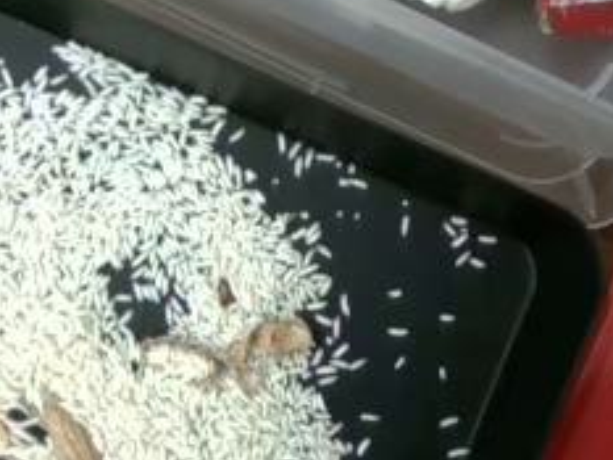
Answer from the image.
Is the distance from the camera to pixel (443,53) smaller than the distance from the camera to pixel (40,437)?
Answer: Yes
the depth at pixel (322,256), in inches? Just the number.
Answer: 11.5
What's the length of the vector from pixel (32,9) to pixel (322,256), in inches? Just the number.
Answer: 4.5
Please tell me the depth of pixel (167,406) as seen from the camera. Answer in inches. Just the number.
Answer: 11.3
